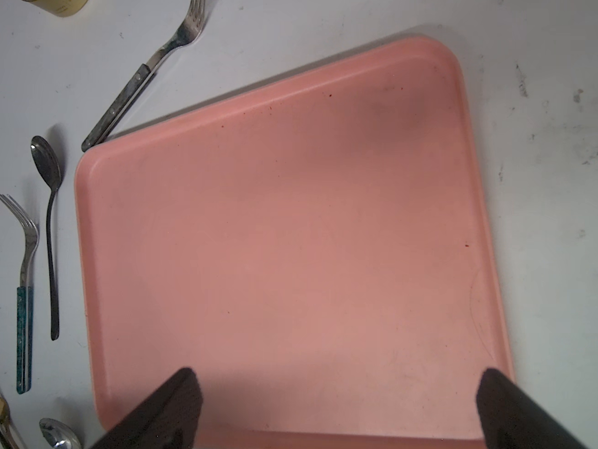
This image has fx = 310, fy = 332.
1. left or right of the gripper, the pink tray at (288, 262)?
left
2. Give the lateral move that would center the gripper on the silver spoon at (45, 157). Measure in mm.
321 mm left
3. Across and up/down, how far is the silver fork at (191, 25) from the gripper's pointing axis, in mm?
139 mm left, then 102 mm up
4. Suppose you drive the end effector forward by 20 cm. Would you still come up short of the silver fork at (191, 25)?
yes
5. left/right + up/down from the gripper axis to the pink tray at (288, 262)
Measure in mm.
40 mm left, then 61 mm down
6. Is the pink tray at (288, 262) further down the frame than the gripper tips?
no
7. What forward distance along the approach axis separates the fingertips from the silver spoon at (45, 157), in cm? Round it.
26 cm
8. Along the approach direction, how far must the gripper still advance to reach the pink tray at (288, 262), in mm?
144 mm
